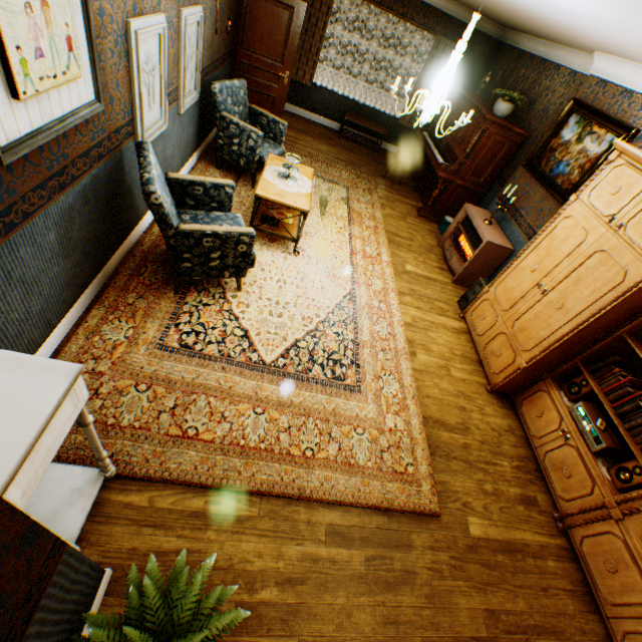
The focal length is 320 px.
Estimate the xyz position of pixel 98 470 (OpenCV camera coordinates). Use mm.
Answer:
(-1467, 990, 2119)

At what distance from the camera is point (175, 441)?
247cm

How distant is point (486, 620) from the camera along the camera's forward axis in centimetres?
240

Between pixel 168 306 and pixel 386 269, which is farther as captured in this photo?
pixel 386 269

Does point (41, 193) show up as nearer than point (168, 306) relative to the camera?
Yes

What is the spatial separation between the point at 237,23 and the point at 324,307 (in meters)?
5.53

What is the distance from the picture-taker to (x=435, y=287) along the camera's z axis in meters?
5.25

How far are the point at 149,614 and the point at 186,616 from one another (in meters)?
0.16

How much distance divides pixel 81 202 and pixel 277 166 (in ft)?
8.81

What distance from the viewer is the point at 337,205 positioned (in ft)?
19.5

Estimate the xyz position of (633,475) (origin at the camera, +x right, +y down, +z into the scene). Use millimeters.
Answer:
(2677, 1328, 2750)

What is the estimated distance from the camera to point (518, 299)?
3930mm

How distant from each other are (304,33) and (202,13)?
4.73 metres

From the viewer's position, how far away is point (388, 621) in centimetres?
221

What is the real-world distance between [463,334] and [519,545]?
2.56m

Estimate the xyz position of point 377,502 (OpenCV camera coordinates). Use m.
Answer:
(0.47, 1.51, 2.67)

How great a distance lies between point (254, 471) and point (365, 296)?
8.82ft

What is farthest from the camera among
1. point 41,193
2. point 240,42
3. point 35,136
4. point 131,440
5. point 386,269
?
point 240,42

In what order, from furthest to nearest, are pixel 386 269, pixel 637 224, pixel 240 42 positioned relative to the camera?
pixel 240 42
pixel 386 269
pixel 637 224

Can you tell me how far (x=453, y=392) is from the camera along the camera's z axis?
3.83 metres

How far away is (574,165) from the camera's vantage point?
433 centimetres

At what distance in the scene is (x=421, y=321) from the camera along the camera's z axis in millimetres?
4531

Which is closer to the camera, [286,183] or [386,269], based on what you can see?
[286,183]
